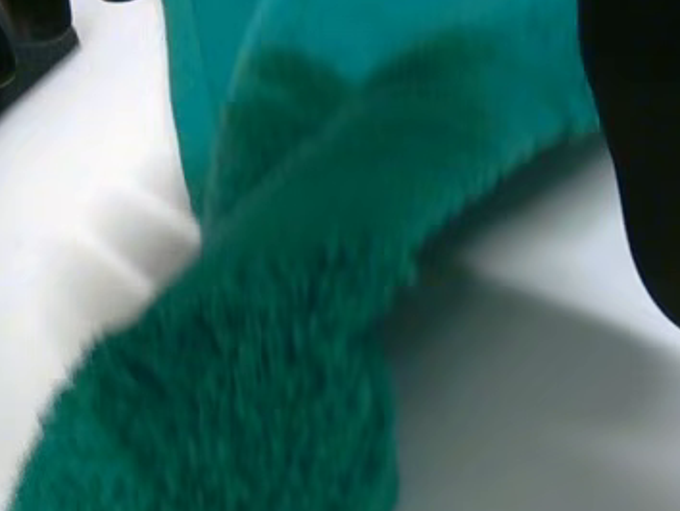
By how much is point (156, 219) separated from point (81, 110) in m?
0.112

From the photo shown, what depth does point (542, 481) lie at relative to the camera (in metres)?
0.132

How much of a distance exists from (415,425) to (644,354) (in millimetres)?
43

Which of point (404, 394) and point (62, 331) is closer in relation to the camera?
point (404, 394)

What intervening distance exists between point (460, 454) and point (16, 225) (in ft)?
0.696

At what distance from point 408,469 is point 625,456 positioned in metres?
0.037

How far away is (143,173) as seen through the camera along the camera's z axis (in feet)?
0.870

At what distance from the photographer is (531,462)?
0.135 meters

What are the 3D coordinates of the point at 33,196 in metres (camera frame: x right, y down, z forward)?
(-0.123, -0.024, 0.292)

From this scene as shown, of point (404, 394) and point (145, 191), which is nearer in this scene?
point (404, 394)

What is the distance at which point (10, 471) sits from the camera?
195 millimetres

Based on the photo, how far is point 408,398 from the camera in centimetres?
15.0

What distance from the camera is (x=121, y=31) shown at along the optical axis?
1.190 feet

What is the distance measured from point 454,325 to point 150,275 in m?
0.106

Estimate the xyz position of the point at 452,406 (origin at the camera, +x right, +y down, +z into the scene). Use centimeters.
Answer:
(2.1, 2.9, 14.6)

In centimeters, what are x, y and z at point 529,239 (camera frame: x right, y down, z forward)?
(3.9, -0.3, 16.3)

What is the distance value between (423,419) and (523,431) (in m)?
0.018

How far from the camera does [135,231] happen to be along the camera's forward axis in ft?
0.800

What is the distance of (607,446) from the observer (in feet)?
0.435

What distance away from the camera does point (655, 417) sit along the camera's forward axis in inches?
5.24
